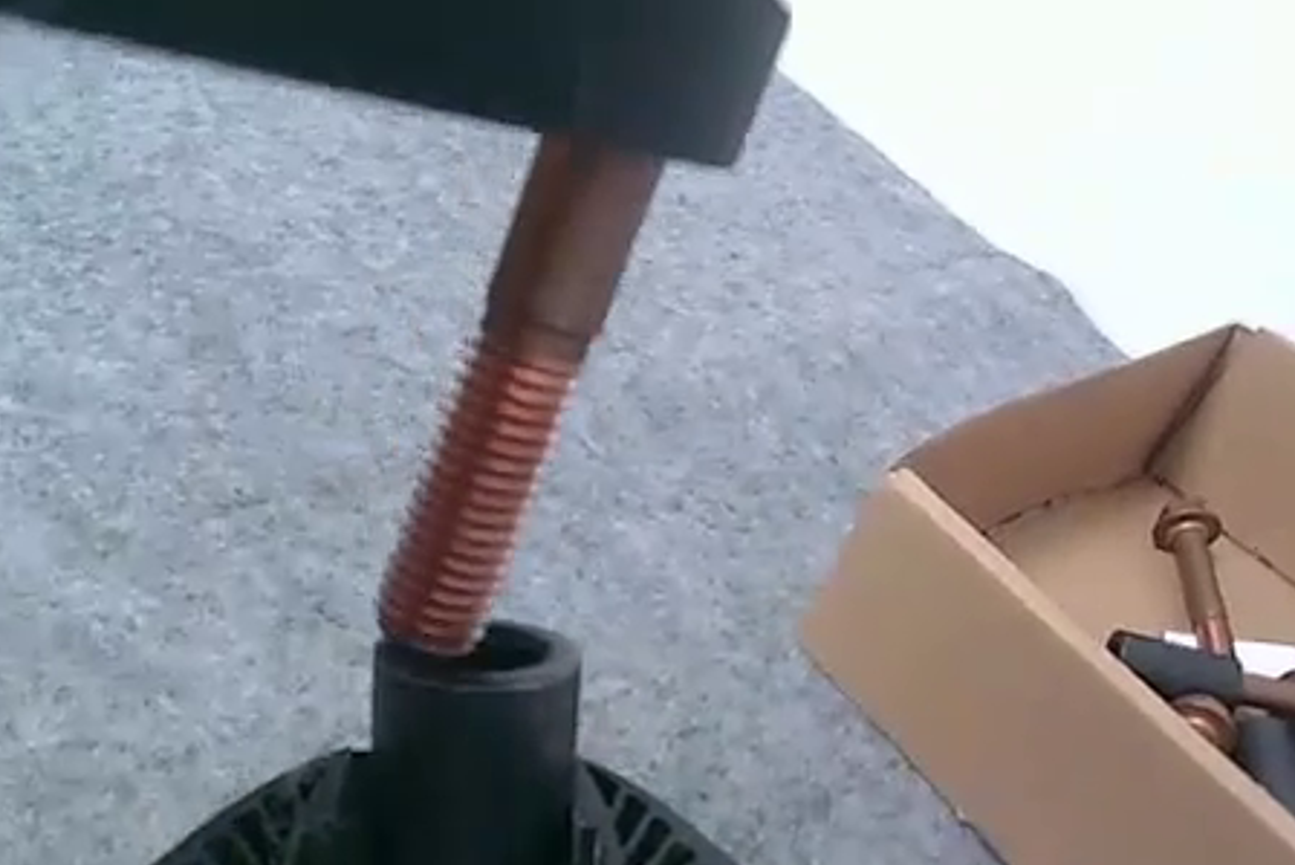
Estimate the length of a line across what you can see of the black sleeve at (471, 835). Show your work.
True span ≈ 2.0 cm
Endpoints: (368, 831), (570, 839)
Apparent span = √((570 - 368)² + (839 - 831)²) = 202 px
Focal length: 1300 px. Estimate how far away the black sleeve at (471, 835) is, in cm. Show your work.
Distance = focal length · true span / apparent span = 1300 · 2.0 / 202 = 12.9 cm
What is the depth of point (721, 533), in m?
0.39
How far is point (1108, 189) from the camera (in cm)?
51.4
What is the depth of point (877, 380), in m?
0.46
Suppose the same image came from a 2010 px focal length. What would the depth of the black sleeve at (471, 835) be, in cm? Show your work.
Distance = focal length · true span / apparent span = 2010 · 2.0 / 202 = 19.9 cm
